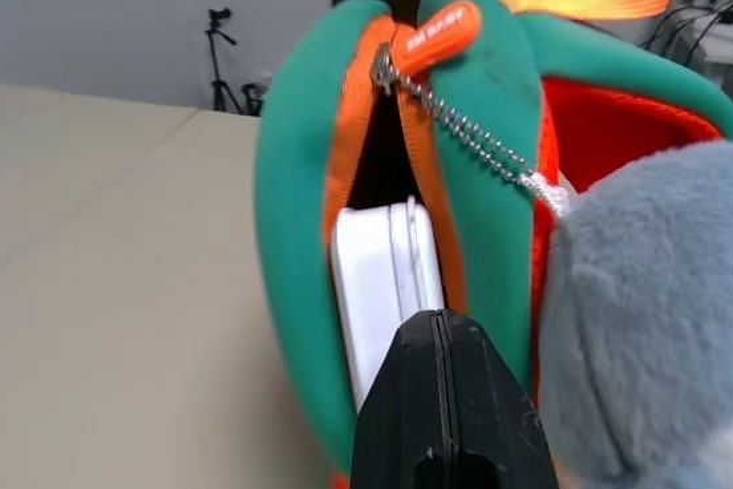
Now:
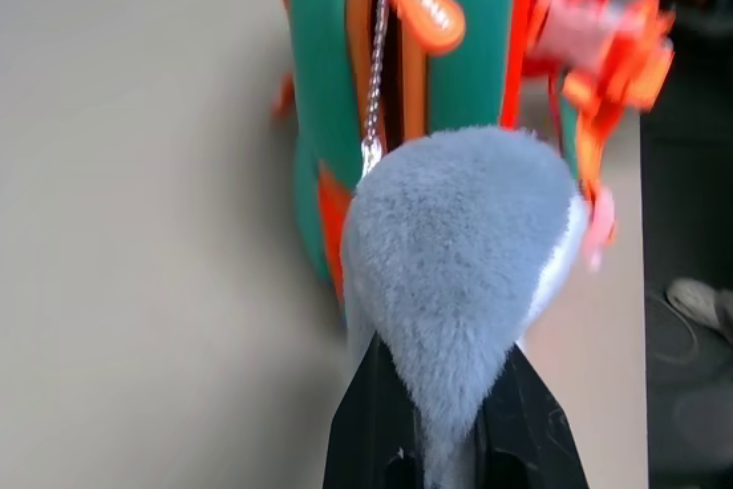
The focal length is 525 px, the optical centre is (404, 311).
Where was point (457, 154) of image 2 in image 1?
moved
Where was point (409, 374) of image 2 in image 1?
moved
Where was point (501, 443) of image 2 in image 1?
on the gripper
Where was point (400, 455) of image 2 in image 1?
on the gripper
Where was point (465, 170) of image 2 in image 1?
moved
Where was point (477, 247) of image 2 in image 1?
moved
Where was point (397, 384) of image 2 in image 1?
on the gripper
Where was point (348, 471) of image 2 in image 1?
on the gripper
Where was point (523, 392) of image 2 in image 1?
on the gripper
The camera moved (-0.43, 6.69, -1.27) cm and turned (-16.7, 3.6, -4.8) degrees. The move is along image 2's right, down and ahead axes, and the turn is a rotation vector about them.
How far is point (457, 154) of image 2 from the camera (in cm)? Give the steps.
Same point in image 1: it moved, so can't triangulate
Depth ≈ 11.5 cm
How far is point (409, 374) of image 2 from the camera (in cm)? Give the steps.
Same point in image 1: it moved, so can't triangulate
Depth ≈ 10.0 cm
